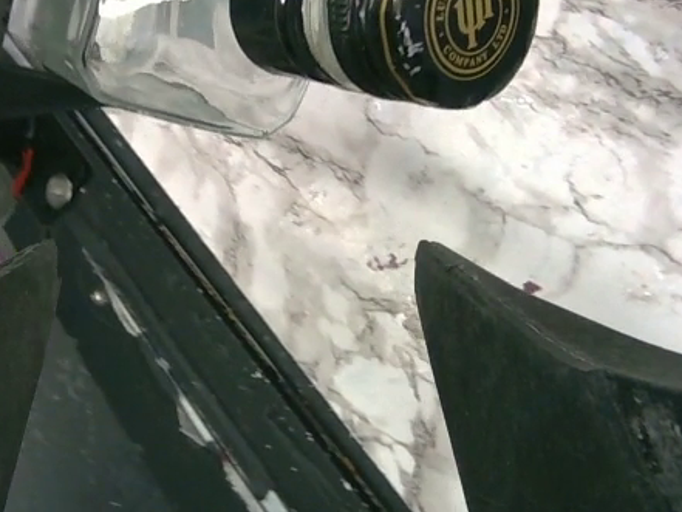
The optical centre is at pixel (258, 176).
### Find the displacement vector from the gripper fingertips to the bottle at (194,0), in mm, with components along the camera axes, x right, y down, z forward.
(-10, -63, 1)

